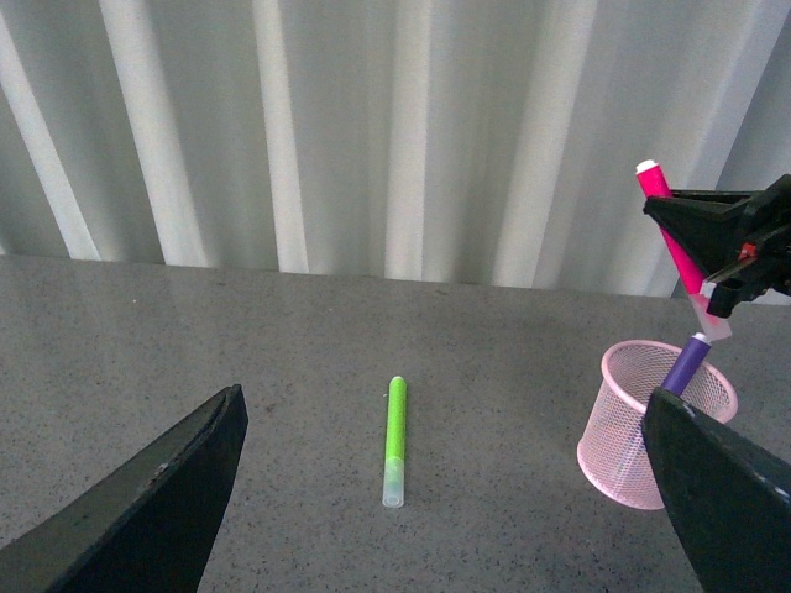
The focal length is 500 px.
Checking alignment with the pink pen: does the arm go left or right?
Right.
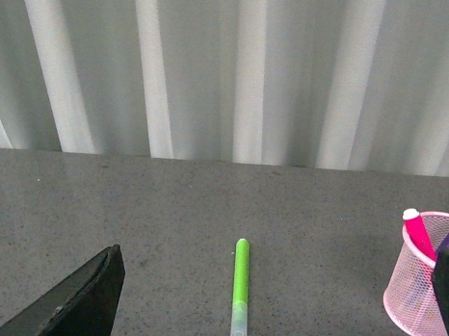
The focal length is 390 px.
Checking alignment with the pink pen: does the arm go left or right?
Right.
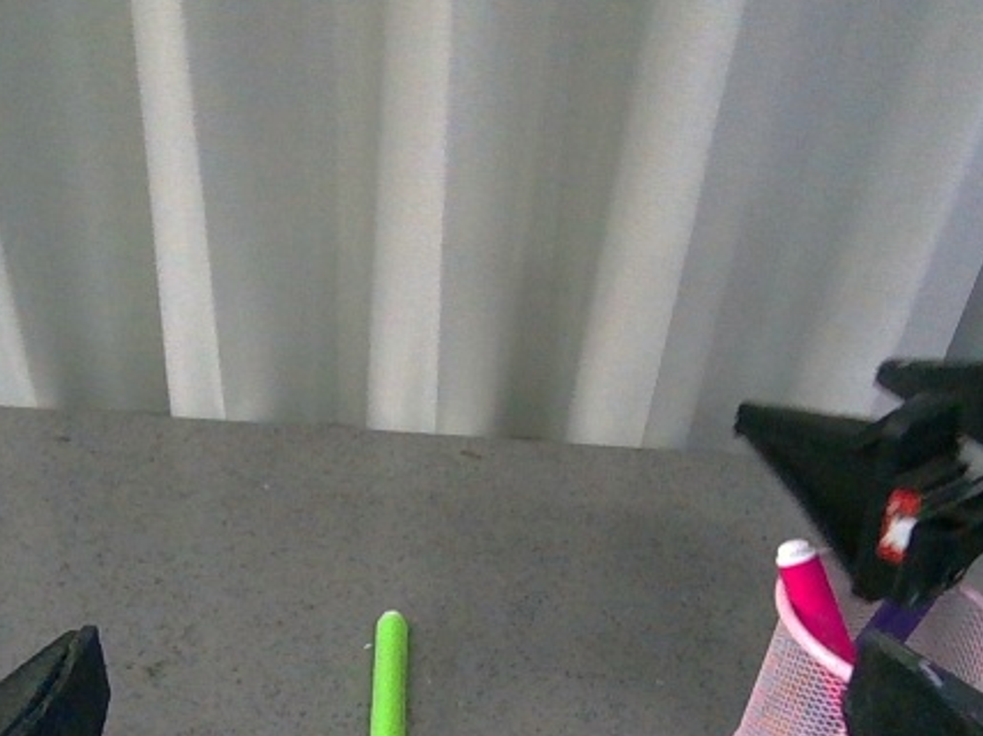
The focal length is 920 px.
Checking alignment with the pink pen: does the arm go left or right?
Right.
